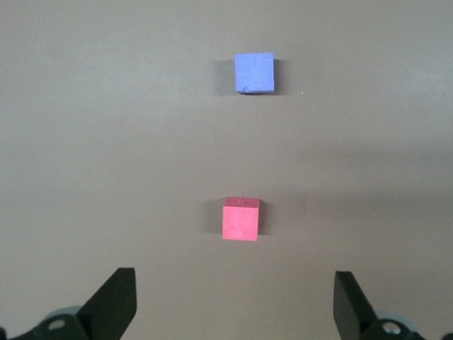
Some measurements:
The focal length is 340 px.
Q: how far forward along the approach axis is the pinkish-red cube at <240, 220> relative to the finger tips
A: 40.1 cm
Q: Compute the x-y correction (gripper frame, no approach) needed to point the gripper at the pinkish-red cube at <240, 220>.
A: 1.8 cm left, 7.0 cm down
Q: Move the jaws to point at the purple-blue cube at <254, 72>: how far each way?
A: 0.6 cm right, 17.2 cm up
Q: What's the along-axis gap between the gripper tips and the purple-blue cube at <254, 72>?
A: 38.3 cm
